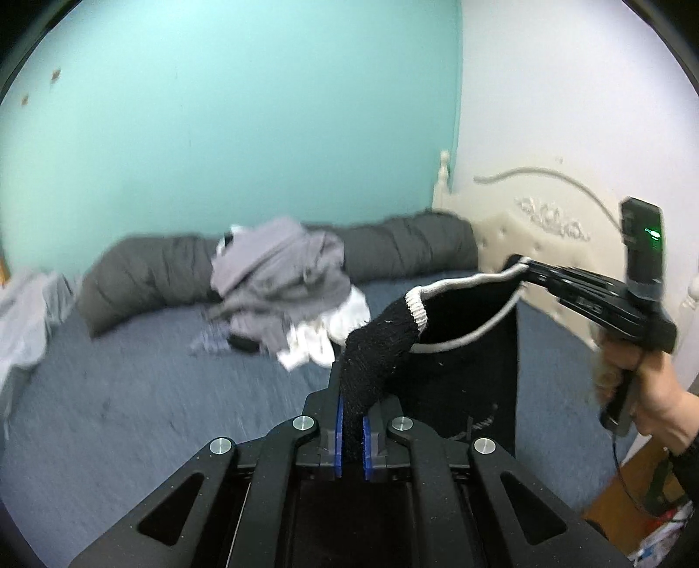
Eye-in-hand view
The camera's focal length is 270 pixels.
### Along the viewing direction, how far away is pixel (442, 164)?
1.315 metres

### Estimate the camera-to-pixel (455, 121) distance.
1.229 metres

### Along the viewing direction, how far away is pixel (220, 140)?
0.909 metres

